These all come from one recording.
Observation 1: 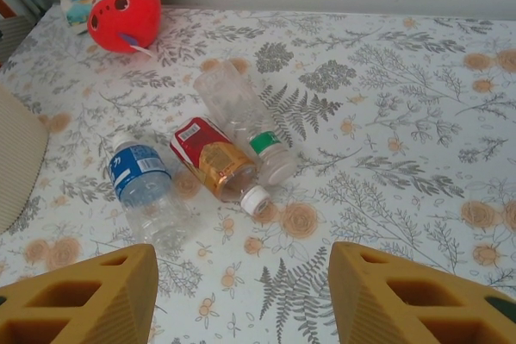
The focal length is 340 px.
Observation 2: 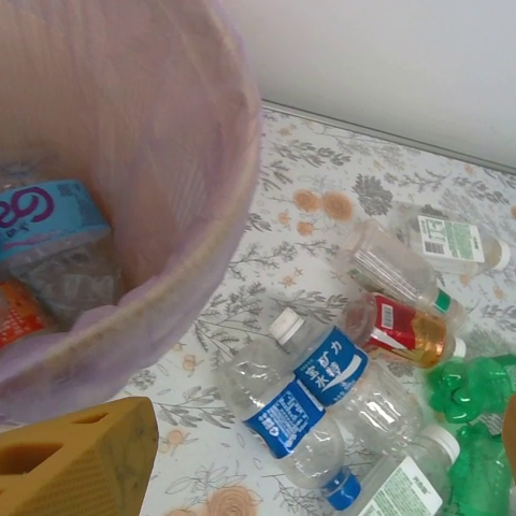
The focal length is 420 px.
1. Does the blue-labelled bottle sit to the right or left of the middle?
Right.
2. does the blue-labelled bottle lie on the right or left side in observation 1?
Left.
